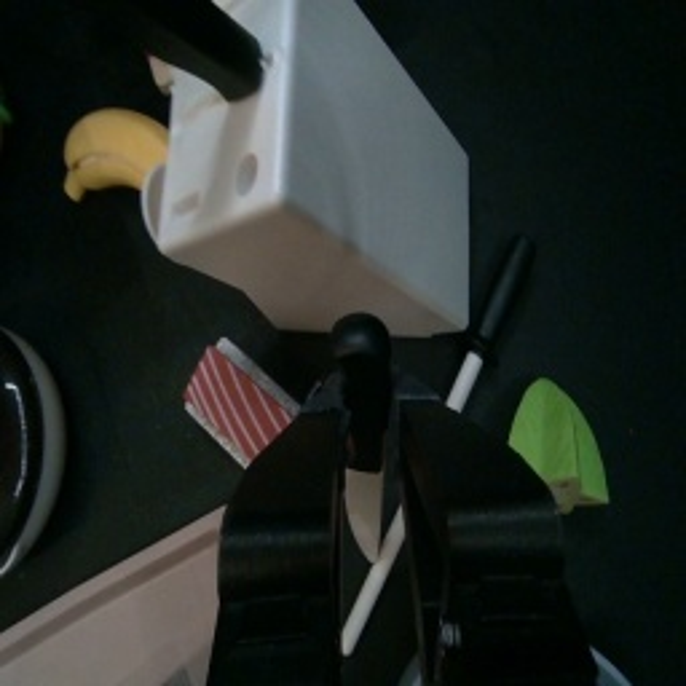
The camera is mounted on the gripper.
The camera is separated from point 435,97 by 22.8 centimetres.
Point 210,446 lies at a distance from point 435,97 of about 18.6 centimetres.
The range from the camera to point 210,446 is 22.5 centimetres.
